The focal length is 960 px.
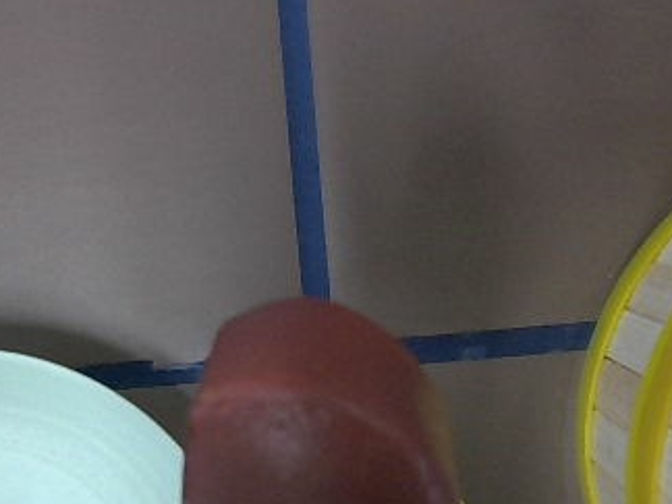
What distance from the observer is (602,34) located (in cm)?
34.8

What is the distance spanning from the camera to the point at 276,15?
342mm

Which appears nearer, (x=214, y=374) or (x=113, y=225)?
(x=214, y=374)

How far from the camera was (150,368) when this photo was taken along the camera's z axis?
0.347 meters

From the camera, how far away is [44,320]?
1.130ft

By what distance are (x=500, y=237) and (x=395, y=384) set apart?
0.744 feet

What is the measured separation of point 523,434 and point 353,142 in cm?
12.2

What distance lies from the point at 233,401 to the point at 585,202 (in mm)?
250

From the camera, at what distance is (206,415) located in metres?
0.128

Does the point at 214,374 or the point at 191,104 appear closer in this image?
the point at 214,374

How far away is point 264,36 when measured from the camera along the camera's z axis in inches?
13.48

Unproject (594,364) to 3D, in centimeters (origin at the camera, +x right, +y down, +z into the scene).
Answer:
(8.9, 3.9, 34.6)

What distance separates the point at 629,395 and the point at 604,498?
0.135 feet

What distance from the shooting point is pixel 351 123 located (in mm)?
346

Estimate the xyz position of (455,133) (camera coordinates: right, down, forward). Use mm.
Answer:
(41, -41, 348)

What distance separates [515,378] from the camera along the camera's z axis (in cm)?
35.5

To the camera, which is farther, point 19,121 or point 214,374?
point 19,121

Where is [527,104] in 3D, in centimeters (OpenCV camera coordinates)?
(6.6, -5.1, 34.9)

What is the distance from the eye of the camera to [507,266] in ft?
1.154

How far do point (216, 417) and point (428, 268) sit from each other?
0.753 ft

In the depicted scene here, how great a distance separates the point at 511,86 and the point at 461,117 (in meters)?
0.020
